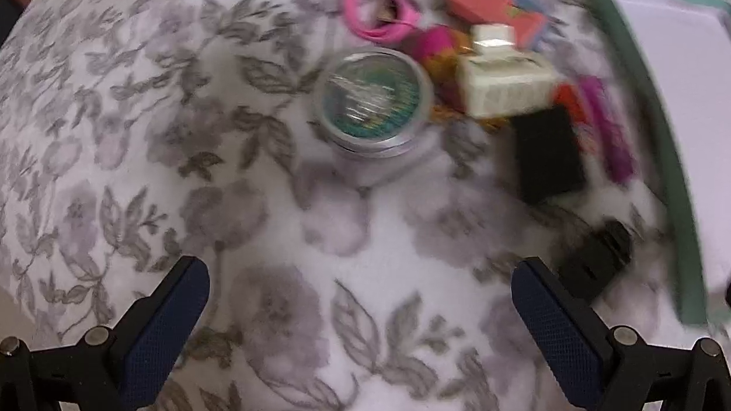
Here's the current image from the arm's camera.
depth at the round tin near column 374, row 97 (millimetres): 213
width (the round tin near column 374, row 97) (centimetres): 7.3
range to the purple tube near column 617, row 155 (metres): 0.196
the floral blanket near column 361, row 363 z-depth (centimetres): 18.0
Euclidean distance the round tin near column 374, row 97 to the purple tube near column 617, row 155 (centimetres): 16.9
